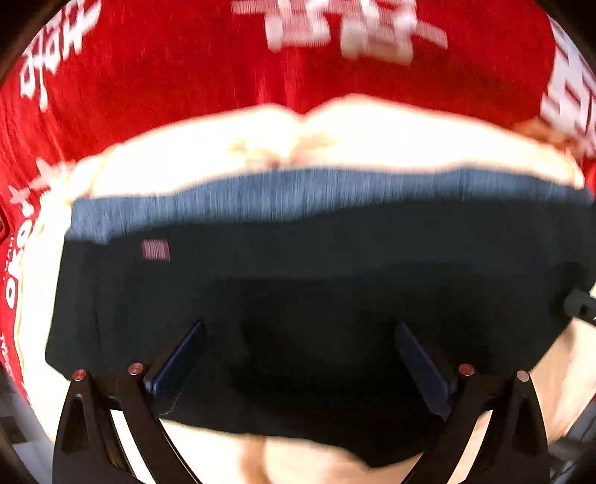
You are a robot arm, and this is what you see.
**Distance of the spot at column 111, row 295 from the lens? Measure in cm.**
about 15.5 centimetres

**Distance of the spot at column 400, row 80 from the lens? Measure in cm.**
about 16.1 centimetres

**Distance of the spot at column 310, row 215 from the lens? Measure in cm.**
about 15.3 centimetres

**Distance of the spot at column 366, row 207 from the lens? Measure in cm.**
about 14.7 centimetres

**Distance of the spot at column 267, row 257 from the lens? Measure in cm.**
about 15.1 centimetres

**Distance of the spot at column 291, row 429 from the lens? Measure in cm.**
about 11.3 centimetres

